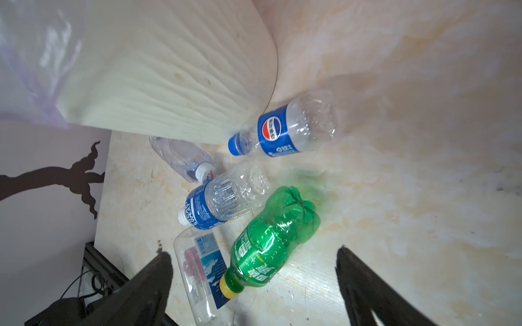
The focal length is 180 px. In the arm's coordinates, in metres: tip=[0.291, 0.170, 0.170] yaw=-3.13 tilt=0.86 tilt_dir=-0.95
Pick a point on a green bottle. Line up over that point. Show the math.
Green bottle: at (283, 226)
Where the gripper would land: (315, 225)
Gap right in the picture ≈ -0.028 m
Gap up in the picture ≈ -0.001 m
Picture right, in the arm's axes = (cos(yaw), sin(yaw)) = (cos(-3.13), sin(-3.13)) = (-1.000, -0.012)
Picture up, in the arm's axes = (-sin(yaw), cos(yaw)) = (0.012, -1.000)
Move = gap right × picture right + gap up × picture up = -0.028 × (-1.000, -0.012) + (-0.001) × (0.012, -1.000) = (0.028, 0.001) m
New position = tip + move = (0.291, 0.170) + (0.028, 0.001) = (0.319, 0.171) m
Distance to move = √(0.028² + 0.001²) = 0.028 m
Lined up before the move (within 0.02 m)? 0.028 ≥ 0.02, so no
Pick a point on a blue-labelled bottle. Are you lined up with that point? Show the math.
Blue-labelled bottle: at (289, 130)
Where the gripper would land: (315, 225)
Gap right in the picture ≈ -0.014 m
Gap up in the picture ≈ 0.095 m
Picture right, in the arm's axes = (cos(yaw), sin(yaw)) = (cos(-3.13), sin(-3.13)) = (-1.000, -0.012)
Picture up, in the arm's axes = (-sin(yaw), cos(yaw)) = (0.012, -1.000)
Move = gap right × picture right + gap up × picture up = -0.014 × (-1.000, -0.012) + 0.095 × (0.012, -1.000) = (0.015, -0.095) m
New position = tip + move = (0.291, 0.170) + (0.015, -0.095) = (0.306, 0.075) m
Distance to move = √(0.015² + (-0.095)²) = 0.096 m
Lined up (within 0.02 m)? 0.096 ≥ 0.02, so no
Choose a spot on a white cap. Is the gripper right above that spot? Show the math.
White cap: at (205, 171)
Where the gripper would land: (315, 225)
Gap right in the picture ≈ -0.165 m
Gap up in the picture ≈ 0.066 m
Picture right, in the arm's axes = (cos(yaw), sin(yaw)) = (cos(-3.13), sin(-3.13)) = (-1.000, -0.012)
Picture up, in the arm's axes = (-sin(yaw), cos(yaw)) = (0.012, -1.000)
Move = gap right × picture right + gap up × picture up = -0.165 × (-1.000, -0.012) + 0.066 × (0.012, -1.000) = (0.166, -0.064) m
New position = tip + move = (0.291, 0.170) + (0.166, -0.064) = (0.457, 0.106) m
Distance to move = √(0.166² + (-0.064)²) = 0.178 m
Lined up (within 0.02 m)? 0.178 ≥ 0.02, so no
